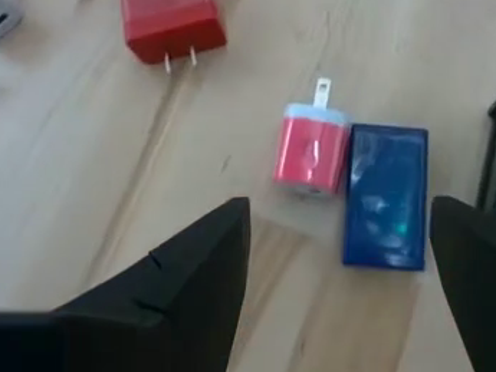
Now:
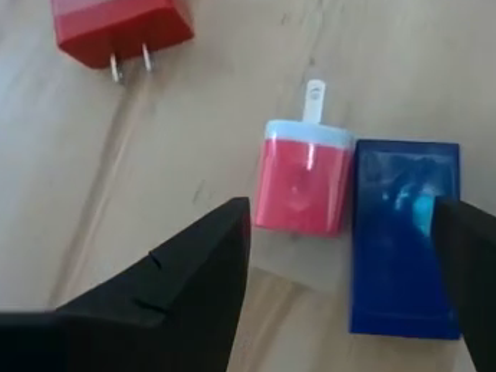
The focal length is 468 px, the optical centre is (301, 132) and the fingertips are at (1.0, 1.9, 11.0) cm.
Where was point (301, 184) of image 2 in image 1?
[310, 153]
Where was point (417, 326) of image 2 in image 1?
[394, 259]
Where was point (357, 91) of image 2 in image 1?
[353, 89]
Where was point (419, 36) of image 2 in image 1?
[401, 50]
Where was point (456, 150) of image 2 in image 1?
[425, 133]
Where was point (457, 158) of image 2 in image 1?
[426, 140]
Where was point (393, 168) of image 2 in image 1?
[379, 145]
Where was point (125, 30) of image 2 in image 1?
[177, 35]
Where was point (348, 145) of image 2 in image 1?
[346, 126]
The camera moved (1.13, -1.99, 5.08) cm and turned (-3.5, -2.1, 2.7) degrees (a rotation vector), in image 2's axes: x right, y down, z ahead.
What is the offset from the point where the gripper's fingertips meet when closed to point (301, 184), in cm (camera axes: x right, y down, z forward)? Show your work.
Match in image 1: (310, 153)
Lens distortion: small
With the camera's turn undone = (310, 153) rotated by (3.5, 2.1, -2.7) degrees = (327, 124)
Shift in y = 124 - 184 = -60 px
Pixels from centre = 124 - 132 = -8 px
Depth = (focal length * move down - pixels from centre * move ahead) / shift = (468 * (-1.99) - (-8) * 5.08) / (-60) = (-931.32 - (-40.64)) / (-60) = -890.68 / (-60) = 14.8 cm
Right of the camera = (x - centre x) * depth / focal length = (301 - 301) * 14.8 / 468 = 0.0 cm
Down from the camera = (y - centre y) * depth / focal length = (184 - 132) * 14.8 / 468 = 1.6 cm
From the fingertips = (right, down, depth) - fingertips = (0.0, 1.6, 14.8) - (1.0, 1.9, 11.0) = (-1.0, -0.3, 3.8) cm
Between the fingers? no
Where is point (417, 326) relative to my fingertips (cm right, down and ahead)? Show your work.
Match in image 1: (394, 259)
Lens distortion: small
With the camera's turn undone = (394, 259) rotated by (3.5, 2.1, -2.7) degrees = (416, 225)
Shift in y = 225 - 326 = -101 px
Pixels from centre = 225 - 132 = 93 px
Depth = (focal length * move down - pixels from centre * move ahead) / shift = (468 * (-1.99) - 93 * 5.08) / (-101) = (-931.32 - 472.44) / (-101) = -1403.76 / (-101) = 13.9 cm
Right of the camera = (x - centre x) * depth / focal length = (417 - 301) * 13.9 / 468 = 3.4 cm
Down from the camera = (y - centre y) * depth / focal length = (326 - 132) * 13.9 / 468 = 5.8 cm
From the fingertips = (right, down, depth) - fingertips = (3.4, 5.8, 13.9) - (1.0, 1.9, 11.0) = (2.4, 3.9, 2.9) cm
Between the fingers? no
